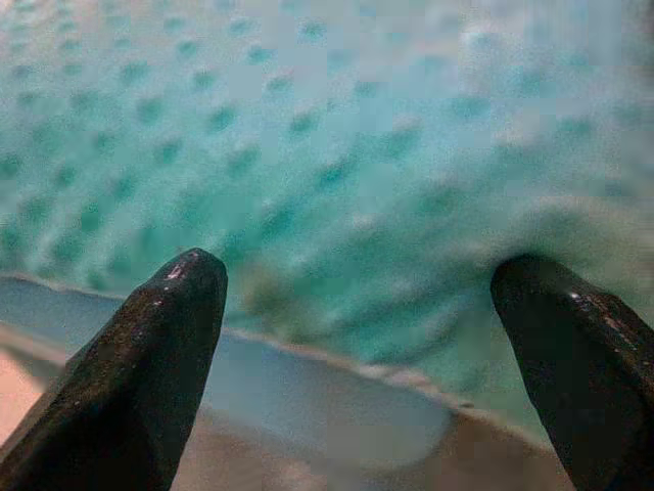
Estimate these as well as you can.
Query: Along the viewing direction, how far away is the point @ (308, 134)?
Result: ~10.9 cm
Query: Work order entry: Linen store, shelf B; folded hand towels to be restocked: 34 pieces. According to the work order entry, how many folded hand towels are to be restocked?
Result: 34 pieces
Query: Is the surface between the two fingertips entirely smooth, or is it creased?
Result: The surface is creased between the fingertips.
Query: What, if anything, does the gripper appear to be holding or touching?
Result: The gripper's fingertips appear to be touching a teal, dimpled material.
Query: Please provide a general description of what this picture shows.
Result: The picture shows a close view of a soft-looking, teal, dimpled material, with two dark gripper fingertips in front of it and a smooth bluish-grey shape below.
